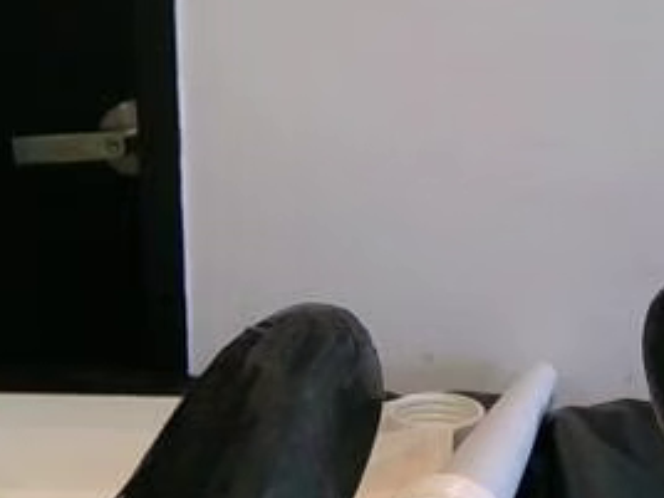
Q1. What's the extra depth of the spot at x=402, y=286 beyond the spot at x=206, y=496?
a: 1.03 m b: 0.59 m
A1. b

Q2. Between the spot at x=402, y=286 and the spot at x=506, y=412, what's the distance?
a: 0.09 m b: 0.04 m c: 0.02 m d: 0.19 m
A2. d

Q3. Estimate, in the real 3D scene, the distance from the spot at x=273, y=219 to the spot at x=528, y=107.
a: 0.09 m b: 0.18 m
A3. b

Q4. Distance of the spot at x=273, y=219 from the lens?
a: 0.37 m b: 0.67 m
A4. b

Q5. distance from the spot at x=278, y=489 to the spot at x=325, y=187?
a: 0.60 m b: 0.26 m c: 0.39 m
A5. a

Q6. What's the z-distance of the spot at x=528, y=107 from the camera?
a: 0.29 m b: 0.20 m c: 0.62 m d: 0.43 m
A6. c

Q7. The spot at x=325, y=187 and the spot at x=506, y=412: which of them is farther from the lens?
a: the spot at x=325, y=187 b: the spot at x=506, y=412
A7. a

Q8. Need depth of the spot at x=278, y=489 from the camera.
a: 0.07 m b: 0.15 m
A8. a

